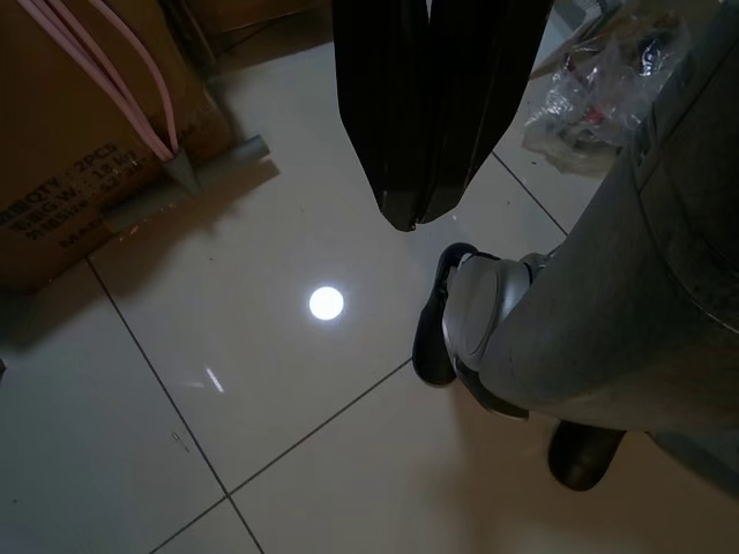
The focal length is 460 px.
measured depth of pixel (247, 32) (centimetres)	69.9
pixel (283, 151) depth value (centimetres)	67.0
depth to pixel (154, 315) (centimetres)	62.4
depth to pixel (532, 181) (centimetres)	64.1
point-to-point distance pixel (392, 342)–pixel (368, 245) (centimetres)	13.9
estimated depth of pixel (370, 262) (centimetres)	63.9
